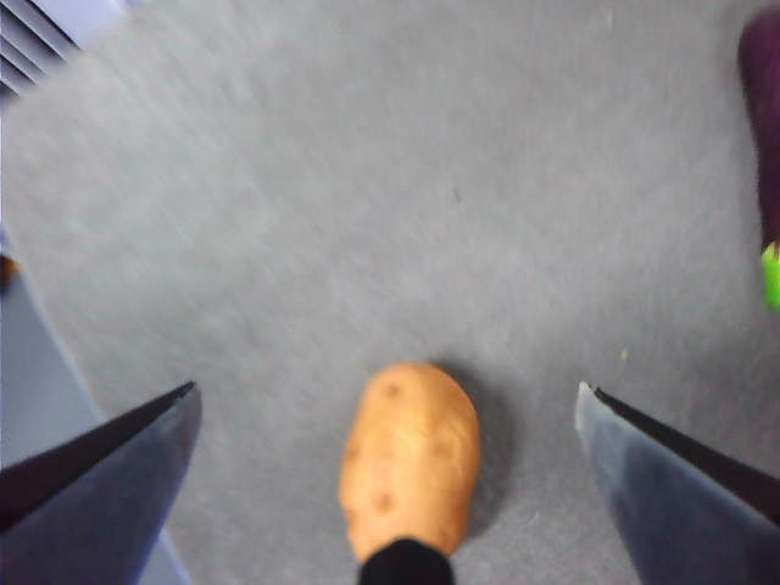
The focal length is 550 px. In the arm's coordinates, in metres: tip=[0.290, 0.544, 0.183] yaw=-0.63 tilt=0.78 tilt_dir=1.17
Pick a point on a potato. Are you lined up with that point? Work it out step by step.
Potato: at (411, 461)
Spot straight below the gripper: (449, 445)
Error right in the picture ≈ -0.015 m
Error up in the picture ≈ -0.007 m
Picture right, in the arm's axes = (cos(yaw), sin(yaw)) = (cos(-0.63), sin(-0.63)) = (0.808, -0.589)
Picture up, in the arm's axes = (-sin(yaw), cos(yaw)) = (0.589, 0.808)
Move = error right × picture right + error up × picture up = -0.015 × (0.808, -0.589) + (-0.007) × (0.589, 0.808) = (-0.016, 0.003) m
Goal = tip + move = (0.290, 0.544) + (-0.016, 0.003) = (0.274, 0.547) m
Length of the move = √((-0.016)² + 0.003²) = 0.016 m
Lined up (within 0.02 m)? 0.016 < 0.02, so yes
